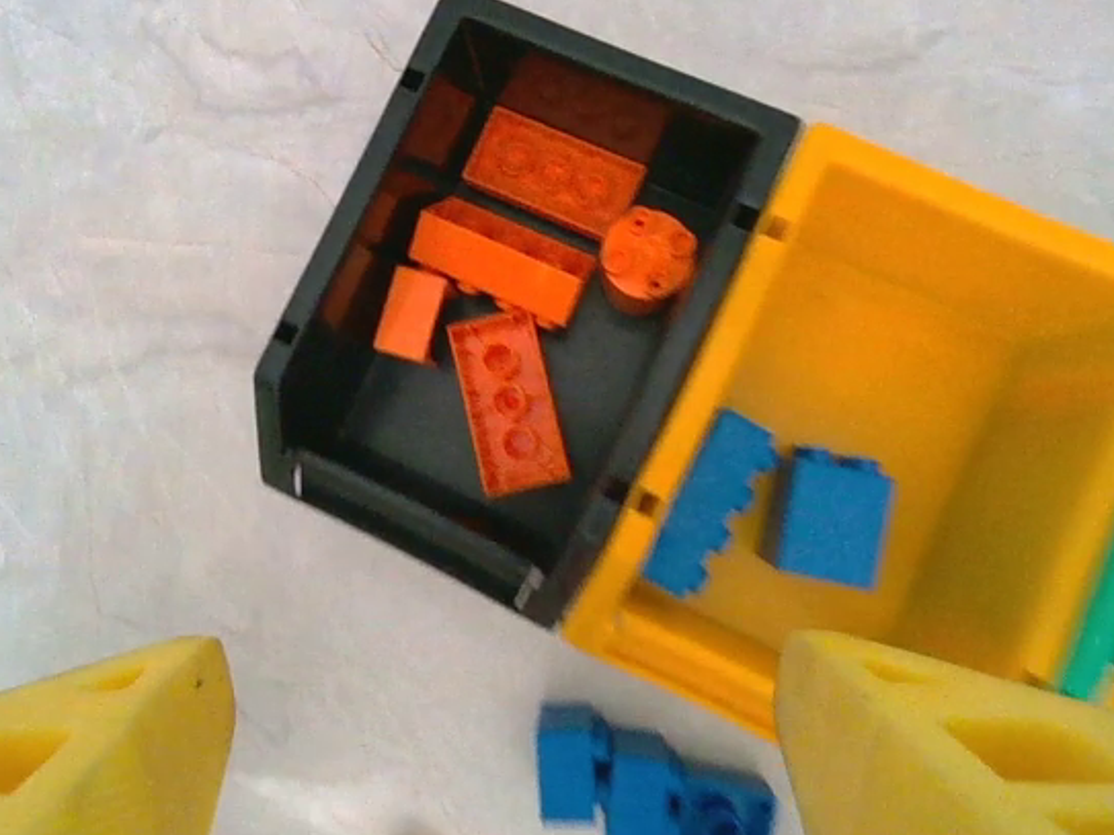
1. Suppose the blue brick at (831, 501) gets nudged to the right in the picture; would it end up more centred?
no
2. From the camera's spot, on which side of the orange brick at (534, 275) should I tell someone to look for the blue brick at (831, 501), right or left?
right
